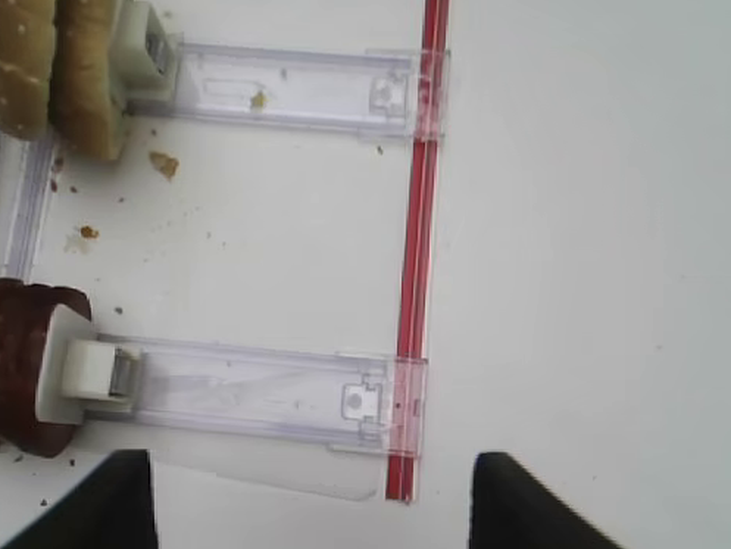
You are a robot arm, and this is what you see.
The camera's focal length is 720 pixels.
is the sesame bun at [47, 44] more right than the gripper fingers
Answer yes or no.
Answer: no
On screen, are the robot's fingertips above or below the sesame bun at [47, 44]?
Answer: In the image, the robot's fingertips are below the sesame bun at [47, 44].
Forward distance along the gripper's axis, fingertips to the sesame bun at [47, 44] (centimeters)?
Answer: Looks like 13.9cm.
